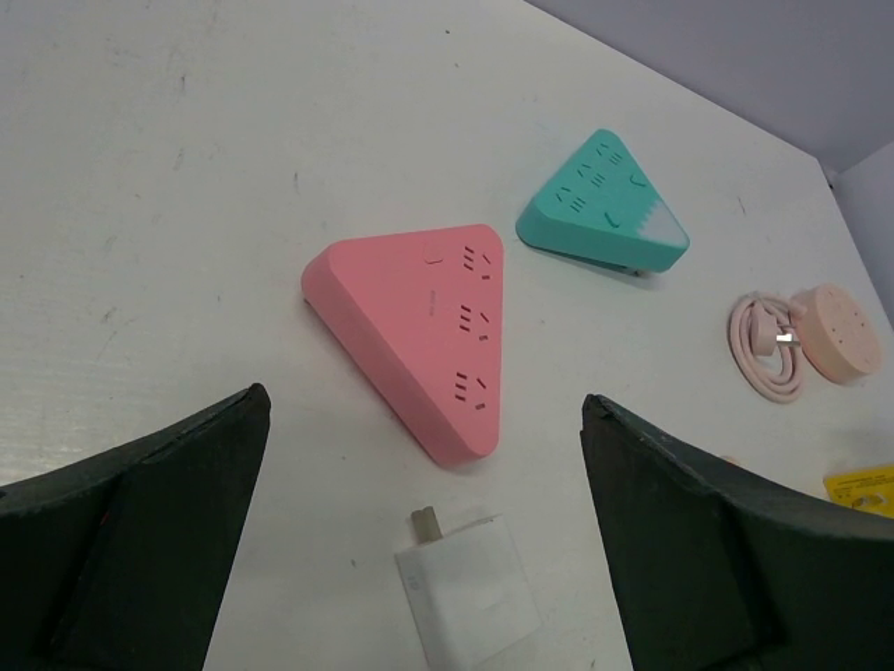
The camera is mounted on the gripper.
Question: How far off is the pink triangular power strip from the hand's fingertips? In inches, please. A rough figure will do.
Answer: 6in

